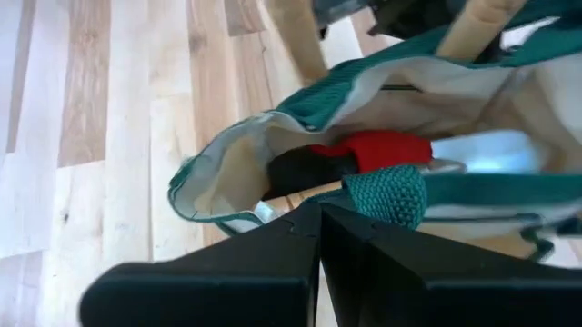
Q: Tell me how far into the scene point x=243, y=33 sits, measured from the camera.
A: 31.7 centimeters
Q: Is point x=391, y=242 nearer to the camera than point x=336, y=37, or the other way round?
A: point x=391, y=242
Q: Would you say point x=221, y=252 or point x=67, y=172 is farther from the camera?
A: point x=67, y=172
